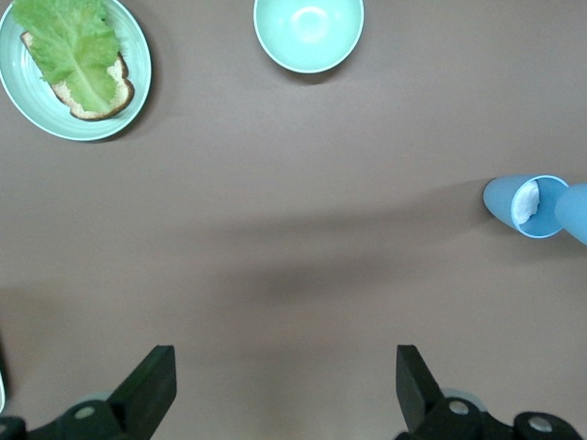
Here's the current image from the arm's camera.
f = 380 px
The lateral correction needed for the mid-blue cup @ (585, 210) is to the right.
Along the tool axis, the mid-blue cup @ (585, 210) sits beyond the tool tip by 0.246 meters.
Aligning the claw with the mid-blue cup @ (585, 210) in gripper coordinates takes 0.310 meters right and 0.043 meters up.
